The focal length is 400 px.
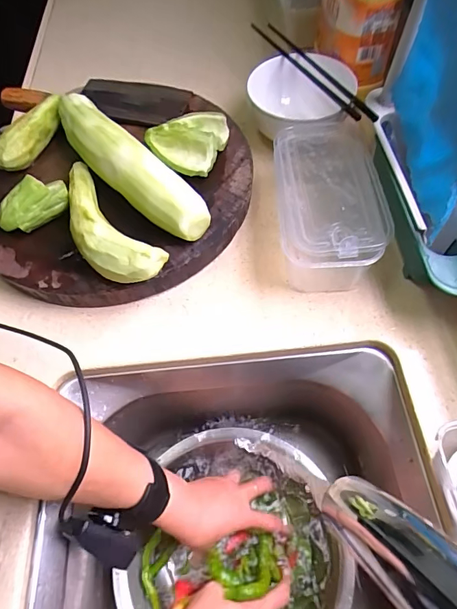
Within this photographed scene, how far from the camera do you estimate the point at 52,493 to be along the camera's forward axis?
325 mm

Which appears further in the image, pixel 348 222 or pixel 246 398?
pixel 246 398

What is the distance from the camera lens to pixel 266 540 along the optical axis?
47.4 centimetres

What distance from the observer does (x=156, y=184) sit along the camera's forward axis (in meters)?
0.424

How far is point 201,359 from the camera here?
440 mm

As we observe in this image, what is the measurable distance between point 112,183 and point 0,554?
386mm

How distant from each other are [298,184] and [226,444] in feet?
1.115

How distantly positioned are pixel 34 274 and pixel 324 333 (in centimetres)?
33.1

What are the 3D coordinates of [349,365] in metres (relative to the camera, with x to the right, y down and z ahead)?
(0.136, 0.069, 0.450)

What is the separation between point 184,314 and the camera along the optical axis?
1.532 feet

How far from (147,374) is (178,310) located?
82 mm

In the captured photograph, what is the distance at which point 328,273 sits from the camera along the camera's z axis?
18.56 inches

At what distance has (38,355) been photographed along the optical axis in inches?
16.93

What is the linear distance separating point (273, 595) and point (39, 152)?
61.4 cm

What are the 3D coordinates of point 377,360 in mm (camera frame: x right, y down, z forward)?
(164, 61, 440)

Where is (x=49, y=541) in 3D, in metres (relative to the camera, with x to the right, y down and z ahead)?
(-0.168, 0.222, 0.375)

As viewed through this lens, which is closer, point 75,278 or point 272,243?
point 75,278

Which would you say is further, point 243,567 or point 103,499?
point 243,567

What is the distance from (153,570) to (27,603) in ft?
0.549

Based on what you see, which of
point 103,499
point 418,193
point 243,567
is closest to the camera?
point 103,499

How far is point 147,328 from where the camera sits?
1.507ft

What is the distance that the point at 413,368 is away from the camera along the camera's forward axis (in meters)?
0.420

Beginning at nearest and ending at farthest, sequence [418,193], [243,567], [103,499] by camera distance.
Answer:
1. [103,499]
2. [418,193]
3. [243,567]
